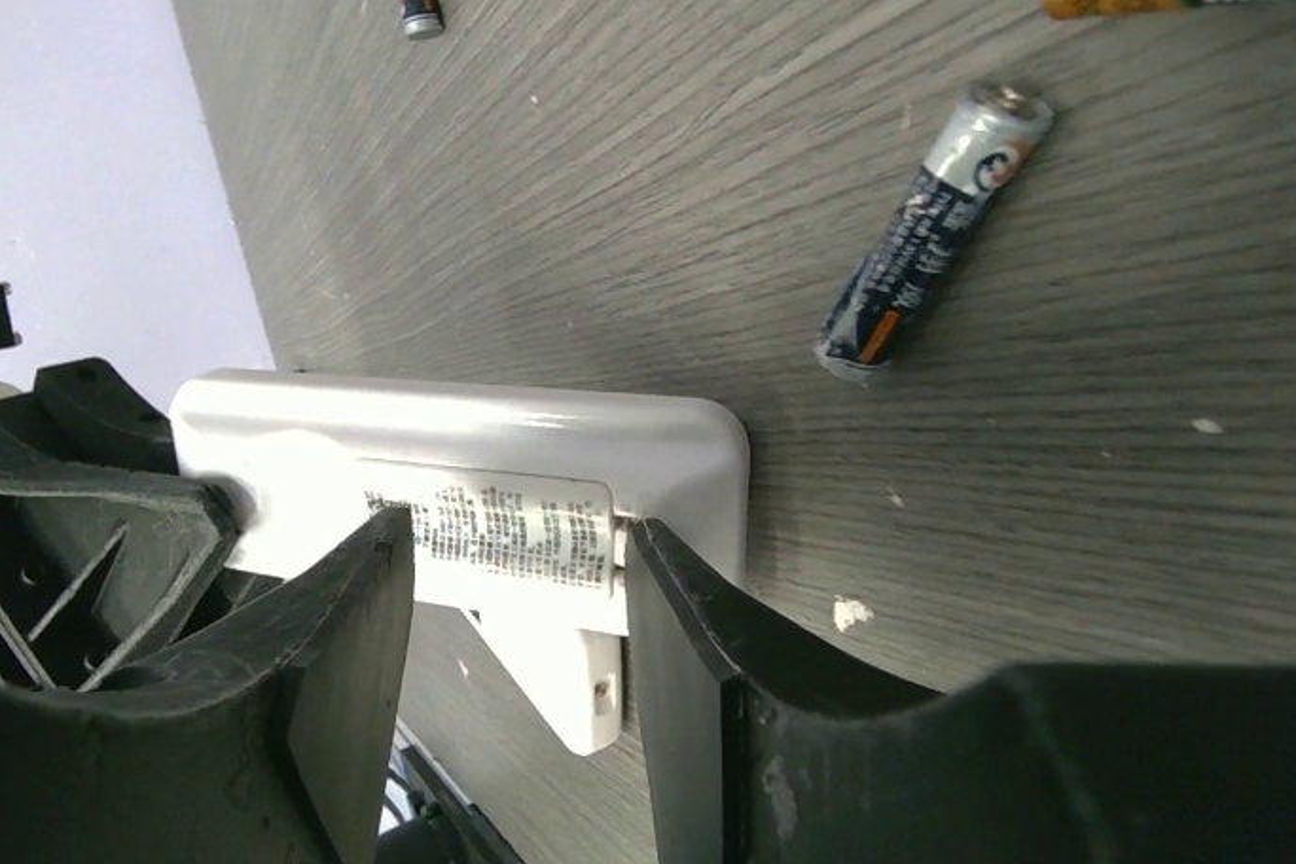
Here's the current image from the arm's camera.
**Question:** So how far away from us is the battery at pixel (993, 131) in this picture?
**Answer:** 9.0 centimeters

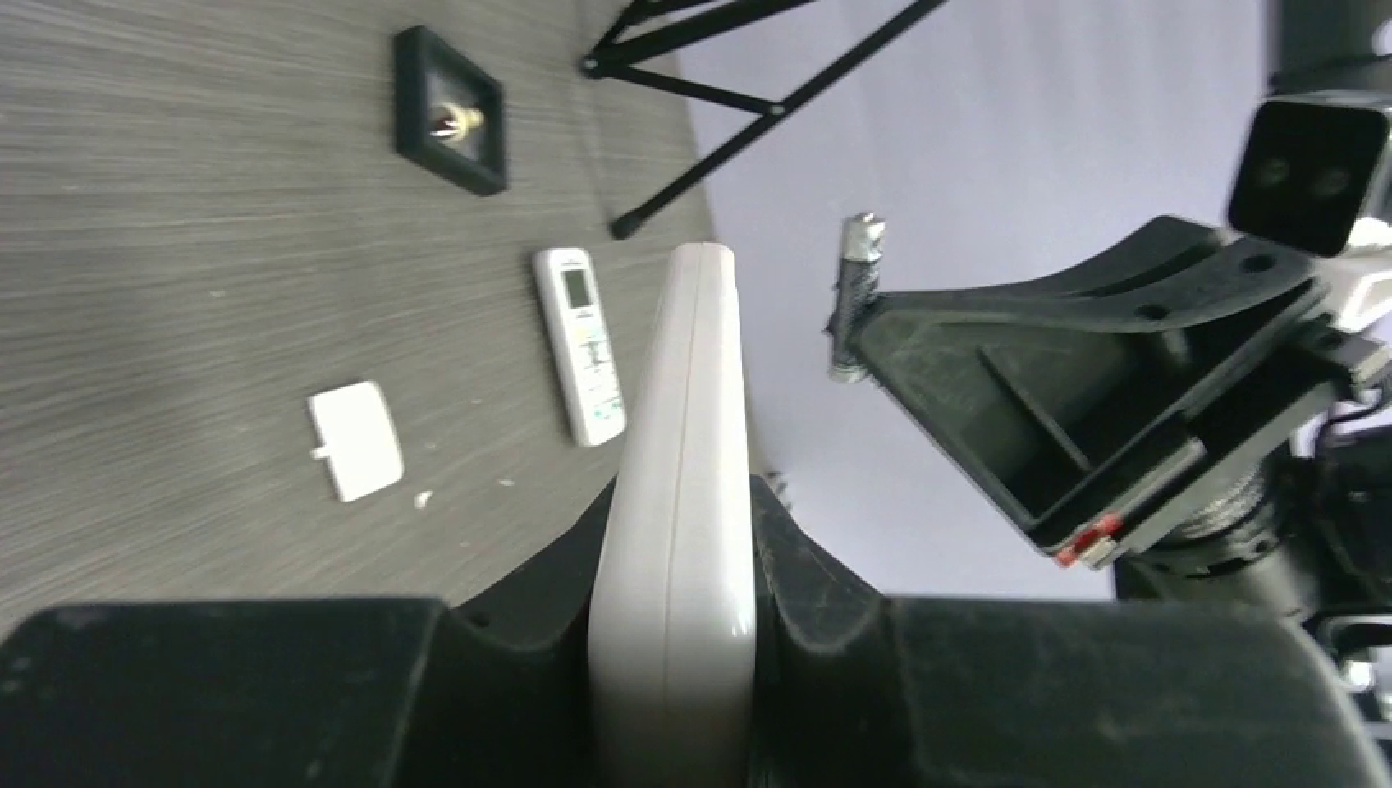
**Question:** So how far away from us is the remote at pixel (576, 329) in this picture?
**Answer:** 46.9 centimeters

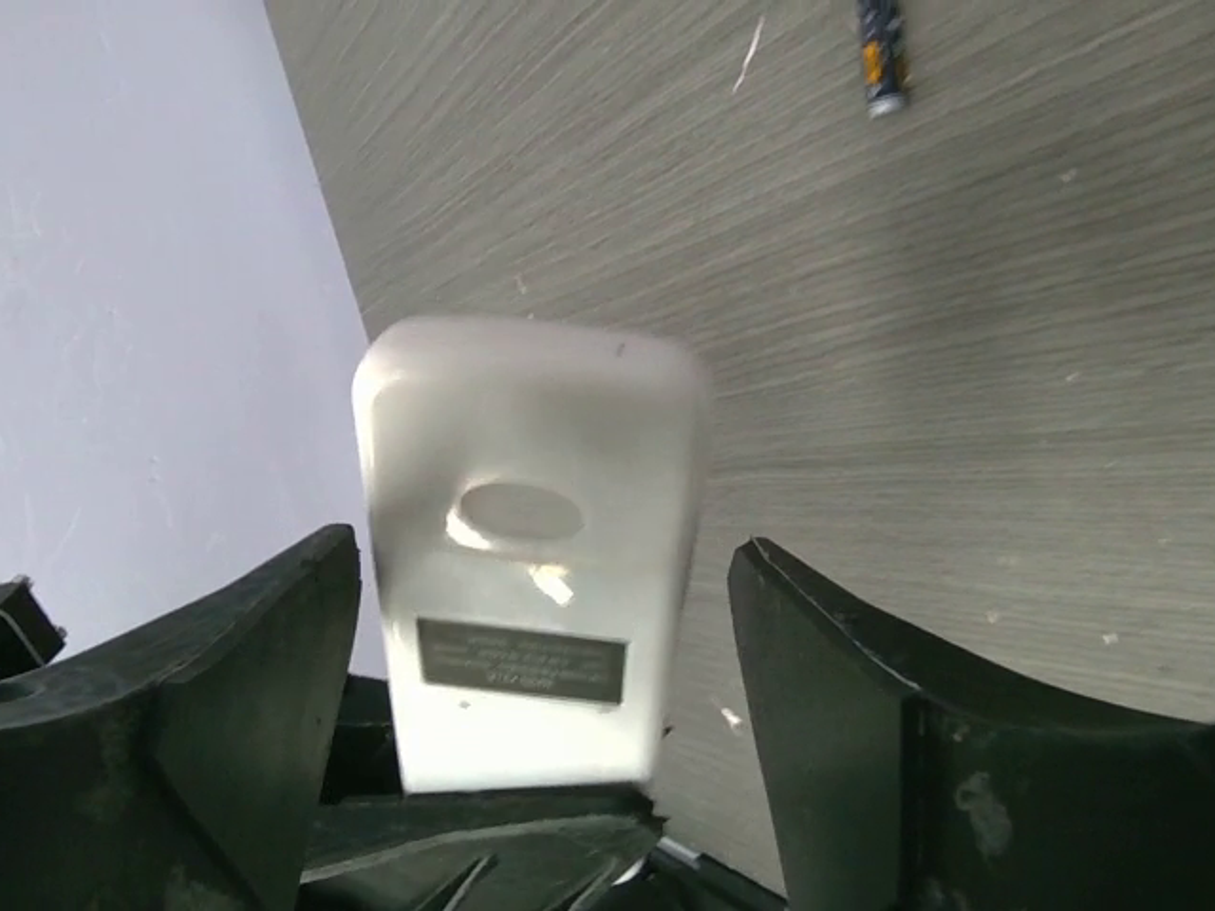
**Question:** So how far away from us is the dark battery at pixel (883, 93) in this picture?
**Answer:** 23.3 centimeters

